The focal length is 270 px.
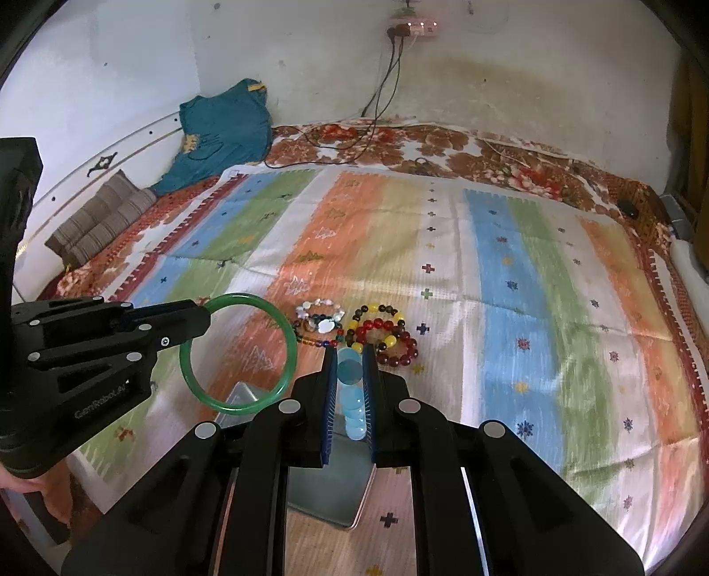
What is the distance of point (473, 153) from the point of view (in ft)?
2.342

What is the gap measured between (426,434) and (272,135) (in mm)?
1085

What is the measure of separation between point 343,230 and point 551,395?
43.0 cm

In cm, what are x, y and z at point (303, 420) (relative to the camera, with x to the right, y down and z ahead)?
(-1.4, 3.7, 7.1)

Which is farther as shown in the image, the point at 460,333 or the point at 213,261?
the point at 213,261

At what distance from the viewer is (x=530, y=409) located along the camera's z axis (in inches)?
9.63

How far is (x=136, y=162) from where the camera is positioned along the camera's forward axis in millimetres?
702

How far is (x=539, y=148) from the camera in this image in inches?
27.45

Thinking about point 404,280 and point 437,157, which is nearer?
point 404,280

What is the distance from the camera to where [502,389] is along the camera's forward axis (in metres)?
0.269

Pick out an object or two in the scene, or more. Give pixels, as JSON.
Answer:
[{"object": "white stone bracelet", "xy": [321, 317]}, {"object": "pale blue bead bracelet", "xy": [352, 399]}]

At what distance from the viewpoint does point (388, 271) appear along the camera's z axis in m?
0.408

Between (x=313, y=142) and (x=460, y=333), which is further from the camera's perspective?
(x=313, y=142)

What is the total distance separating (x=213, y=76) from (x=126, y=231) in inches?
33.48

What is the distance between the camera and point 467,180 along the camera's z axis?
655 millimetres

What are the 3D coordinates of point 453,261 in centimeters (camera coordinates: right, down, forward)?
(16.2, -4.5, 41.8)

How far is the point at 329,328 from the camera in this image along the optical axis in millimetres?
344

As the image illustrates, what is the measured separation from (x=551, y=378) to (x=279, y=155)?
0.909 m
